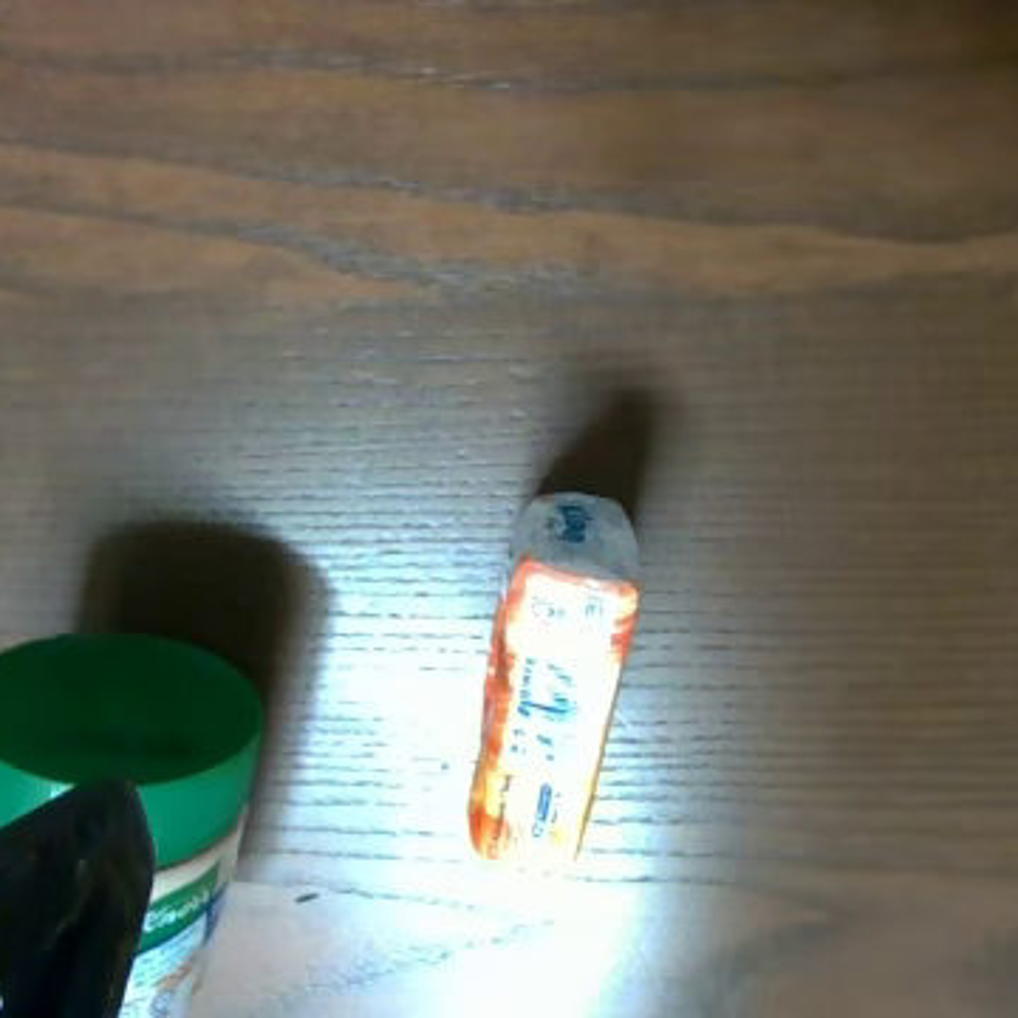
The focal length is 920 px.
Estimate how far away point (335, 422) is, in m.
0.23
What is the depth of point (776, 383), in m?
0.23
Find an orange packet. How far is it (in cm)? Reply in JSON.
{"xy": [552, 705], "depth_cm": 19.1}
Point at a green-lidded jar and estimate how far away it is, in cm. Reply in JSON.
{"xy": [106, 750], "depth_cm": 19.9}
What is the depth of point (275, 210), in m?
0.22
